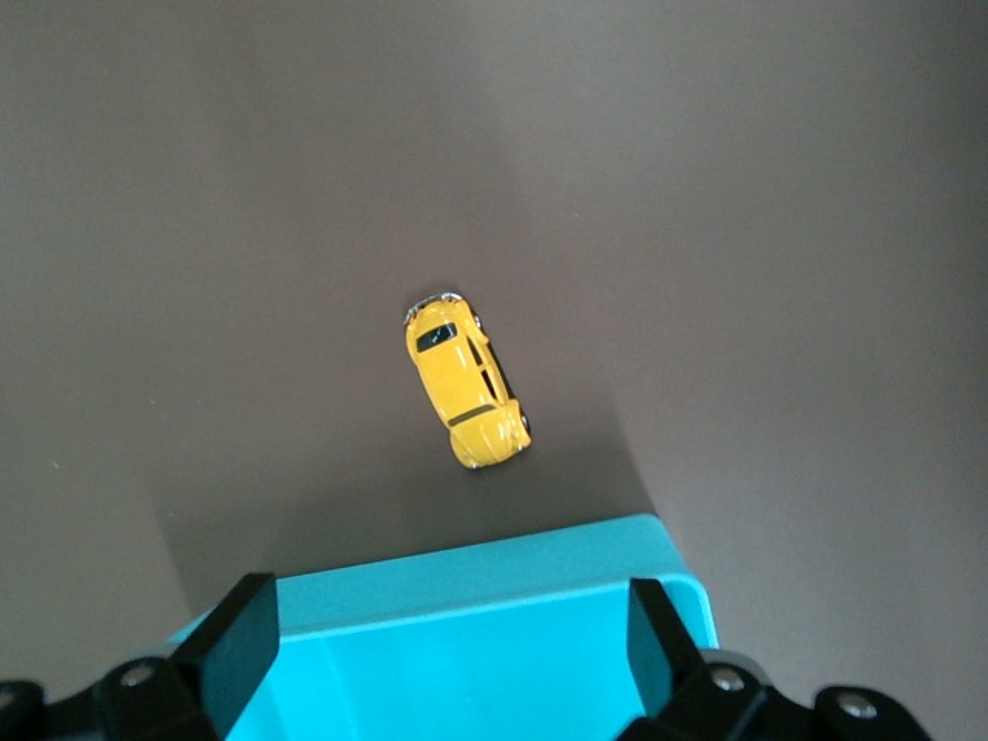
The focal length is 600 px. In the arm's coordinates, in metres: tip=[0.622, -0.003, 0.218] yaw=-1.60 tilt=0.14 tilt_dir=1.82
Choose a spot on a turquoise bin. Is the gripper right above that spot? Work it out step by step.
Turquoise bin: pixel (482, 641)
Where the gripper would land: (523, 417)
Gap right in the picture ≈ -0.030 m
Gap up in the picture ≈ -0.161 m
Picture right, in the arm's axes = (cos(yaw), sin(yaw)) = (cos(-1.60), sin(-1.60)) = (-0.029, -1.000)
Picture up, in the arm's axes = (-sin(yaw), cos(yaw)) = (1.000, -0.029)
Move = gap right · picture right + gap up · picture up = -0.030 · (-0.029, -1.000) + (-0.161) · (1.000, -0.029) = (-0.160, 0.035) m
Target = tip + move = (0.622, -0.003) + (-0.160, 0.035) = (0.462, 0.032) m
Distance to move = √((-0.160)² + 0.035²) = 0.164 m
Lined up (within 0.02 m)? 0.164 ≥ 0.02, so no
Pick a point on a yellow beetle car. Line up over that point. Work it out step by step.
Yellow beetle car: pixel (451, 351)
Where the gripper would land: (523, 417)
Gap right in the picture ≈ -0.040 m
Gap up in the picture ≈ 0.043 m
Picture right, in the arm's axes = (cos(yaw), sin(yaw)) = (cos(-1.60), sin(-1.60)) = (-0.029, -1.000)
Picture up, in the arm's axes = (-sin(yaw), cos(yaw)) = (1.000, -0.029)
Move = gap right · picture right + gap up · picture up = -0.040 · (-0.029, -1.000) + 0.043 · (1.000, -0.029) = (0.044, 0.039) m
Target = tip + move = (0.622, -0.003) + (0.044, 0.039) = (0.666, 0.036) m
Distance to move = √(0.044² + 0.039²) = 0.059 m
Lined up to begin with (within 0.02 m)? 0.059 ≥ 0.02, so no
